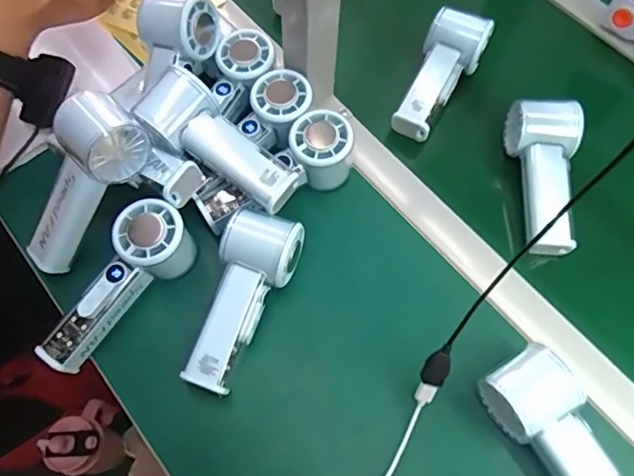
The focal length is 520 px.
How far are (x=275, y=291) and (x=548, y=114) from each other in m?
0.313

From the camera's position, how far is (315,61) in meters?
0.484

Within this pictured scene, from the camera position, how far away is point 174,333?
460 millimetres

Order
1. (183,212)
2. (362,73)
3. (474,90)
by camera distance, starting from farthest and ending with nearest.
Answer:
(362,73)
(474,90)
(183,212)

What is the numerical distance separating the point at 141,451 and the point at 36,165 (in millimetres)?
740

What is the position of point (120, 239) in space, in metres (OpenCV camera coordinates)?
(-0.161, 0.001, 0.427)

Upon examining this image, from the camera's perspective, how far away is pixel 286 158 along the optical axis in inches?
18.52

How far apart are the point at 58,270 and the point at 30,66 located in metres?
0.203

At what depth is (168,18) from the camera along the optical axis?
0.487 meters

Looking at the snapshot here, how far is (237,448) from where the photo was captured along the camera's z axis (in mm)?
419

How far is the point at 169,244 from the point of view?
0.420 metres

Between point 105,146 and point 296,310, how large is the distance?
0.208 metres

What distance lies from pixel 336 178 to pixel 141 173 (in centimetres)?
18.0

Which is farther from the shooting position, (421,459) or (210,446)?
(421,459)

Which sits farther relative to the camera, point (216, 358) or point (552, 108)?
point (552, 108)

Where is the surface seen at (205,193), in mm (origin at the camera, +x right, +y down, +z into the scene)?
(-102, -41, 472)

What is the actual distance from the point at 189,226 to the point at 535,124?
0.342 meters

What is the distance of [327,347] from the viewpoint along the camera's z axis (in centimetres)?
45.7

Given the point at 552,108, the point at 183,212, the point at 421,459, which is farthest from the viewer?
the point at 421,459

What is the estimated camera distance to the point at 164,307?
465 millimetres

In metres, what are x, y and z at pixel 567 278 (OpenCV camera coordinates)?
(0.407, 0.065, 0.847)

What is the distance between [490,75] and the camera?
2.525 ft

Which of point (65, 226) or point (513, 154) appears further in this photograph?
point (513, 154)
